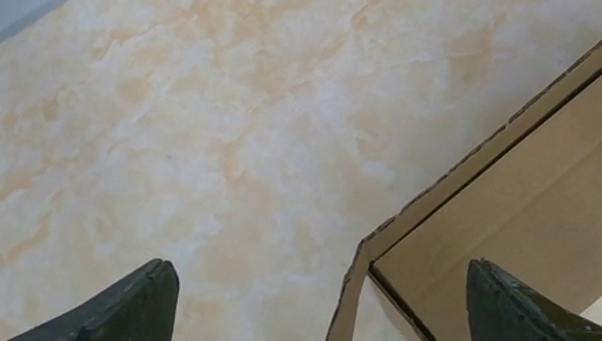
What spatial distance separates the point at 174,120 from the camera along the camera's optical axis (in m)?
0.47

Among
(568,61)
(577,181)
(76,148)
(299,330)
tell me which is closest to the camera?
(577,181)

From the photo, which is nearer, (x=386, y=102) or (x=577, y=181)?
(x=577, y=181)

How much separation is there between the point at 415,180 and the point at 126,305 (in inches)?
12.84

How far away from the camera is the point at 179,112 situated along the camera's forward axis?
47.4 centimetres

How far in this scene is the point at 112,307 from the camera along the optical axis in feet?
0.35

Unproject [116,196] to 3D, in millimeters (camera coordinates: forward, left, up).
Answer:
(460, 141, -20)

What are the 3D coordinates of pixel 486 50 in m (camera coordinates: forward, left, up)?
(0.438, -0.137, 0.088)

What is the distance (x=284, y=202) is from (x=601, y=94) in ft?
0.82

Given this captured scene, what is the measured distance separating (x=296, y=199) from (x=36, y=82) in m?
0.25

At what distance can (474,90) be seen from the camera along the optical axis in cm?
43.0

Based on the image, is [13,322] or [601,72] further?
[13,322]

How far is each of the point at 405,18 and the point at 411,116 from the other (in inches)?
3.24

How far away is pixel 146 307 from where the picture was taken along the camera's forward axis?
0.403 ft

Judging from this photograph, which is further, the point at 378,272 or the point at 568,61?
the point at 568,61

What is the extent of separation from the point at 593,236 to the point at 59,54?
45.5 centimetres

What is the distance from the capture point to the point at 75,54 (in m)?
0.51

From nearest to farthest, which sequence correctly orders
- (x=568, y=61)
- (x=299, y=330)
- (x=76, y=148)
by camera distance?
1. (x=299, y=330)
2. (x=568, y=61)
3. (x=76, y=148)

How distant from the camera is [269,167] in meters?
0.44

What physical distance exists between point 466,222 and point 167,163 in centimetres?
29.5

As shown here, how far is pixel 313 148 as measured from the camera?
1.444 ft

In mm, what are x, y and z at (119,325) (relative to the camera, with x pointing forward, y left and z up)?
(107, 33, -28)

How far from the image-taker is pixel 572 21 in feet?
1.42
